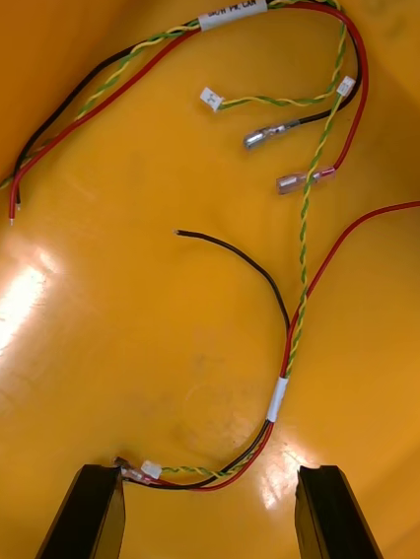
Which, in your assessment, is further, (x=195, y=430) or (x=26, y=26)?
(x=195, y=430)

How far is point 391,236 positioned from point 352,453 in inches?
4.31

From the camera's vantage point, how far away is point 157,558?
209 millimetres

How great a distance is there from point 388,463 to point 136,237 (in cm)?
16.8

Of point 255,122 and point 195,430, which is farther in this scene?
point 195,430

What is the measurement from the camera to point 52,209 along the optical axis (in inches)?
6.19

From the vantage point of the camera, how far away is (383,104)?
0.148 metres

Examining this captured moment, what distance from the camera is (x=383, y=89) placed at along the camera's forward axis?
14.6cm

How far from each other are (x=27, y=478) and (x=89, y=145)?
0.540 feet

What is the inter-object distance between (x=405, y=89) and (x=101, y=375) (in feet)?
0.564

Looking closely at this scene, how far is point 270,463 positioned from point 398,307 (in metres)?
0.099

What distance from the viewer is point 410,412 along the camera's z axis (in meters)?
0.186

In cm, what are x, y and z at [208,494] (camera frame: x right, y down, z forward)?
(-0.1, 11.1, 19.7)

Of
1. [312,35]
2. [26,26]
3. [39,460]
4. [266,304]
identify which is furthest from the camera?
[39,460]

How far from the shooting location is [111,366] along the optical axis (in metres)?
0.177

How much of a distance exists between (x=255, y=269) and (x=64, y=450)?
129mm

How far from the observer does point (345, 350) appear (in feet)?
0.579

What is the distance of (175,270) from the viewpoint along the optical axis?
0.165 meters

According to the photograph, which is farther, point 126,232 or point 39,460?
point 39,460

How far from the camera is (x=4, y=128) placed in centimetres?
13.0

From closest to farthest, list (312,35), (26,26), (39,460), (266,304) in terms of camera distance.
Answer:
(26,26) < (312,35) < (266,304) < (39,460)

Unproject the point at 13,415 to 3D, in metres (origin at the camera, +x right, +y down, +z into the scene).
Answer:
(-0.094, 0.065, 0.183)

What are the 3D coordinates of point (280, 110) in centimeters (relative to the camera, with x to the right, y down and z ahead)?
(2.7, -6.4, 14.8)
